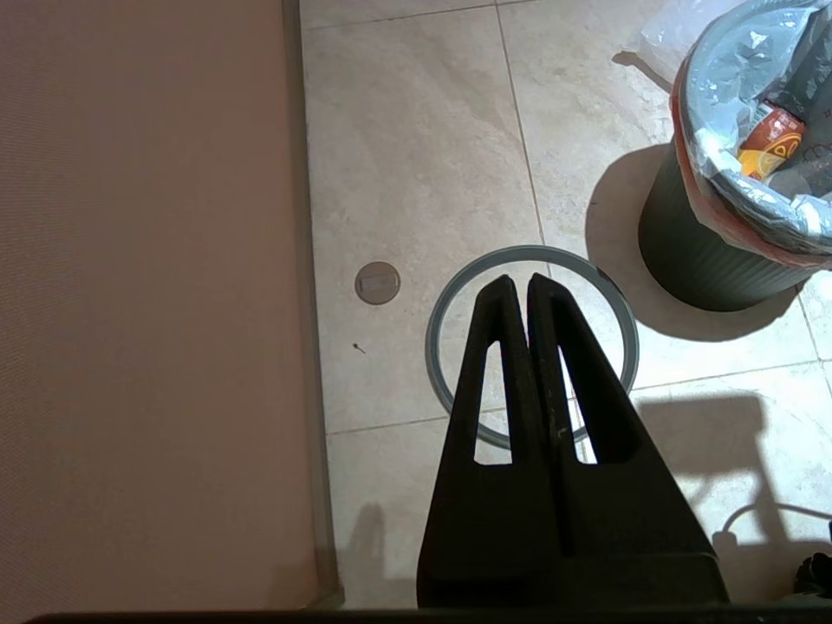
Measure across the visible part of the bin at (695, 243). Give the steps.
Real size ≈ 17.8 cm
Endpoints: (647, 199), (762, 303)
Size in the image = √((762 − 647)² + (303 − 199)²) = 155 px
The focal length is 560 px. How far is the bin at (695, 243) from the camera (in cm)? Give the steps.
Distance = focal length × real size / size in the image = 560 × 17.8 / 155 = 64.3 cm
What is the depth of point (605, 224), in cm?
74.1
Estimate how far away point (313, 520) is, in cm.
58.6
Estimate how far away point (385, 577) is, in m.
0.63
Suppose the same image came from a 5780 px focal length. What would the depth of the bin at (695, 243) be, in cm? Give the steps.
Distance = focal length × real size / size in the image = 5780 × 17.8 / 155 = 663.8 cm
